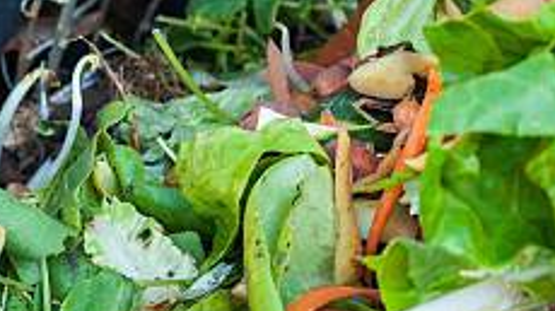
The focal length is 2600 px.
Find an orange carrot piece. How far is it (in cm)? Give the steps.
Location: (404, 157)
Edges: (367, 254), (435, 66)
Size in pixels = sqrt((435 - 367)^2 + (254 - 66)^2) = 200 px
True size ≈ 7.5 cm
Depth = focal length * true size / size in pixels = 2600 * 7.5 / 200 = 97.5 cm
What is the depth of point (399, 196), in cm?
98.2
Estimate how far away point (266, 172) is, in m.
1.004
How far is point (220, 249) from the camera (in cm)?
101.6
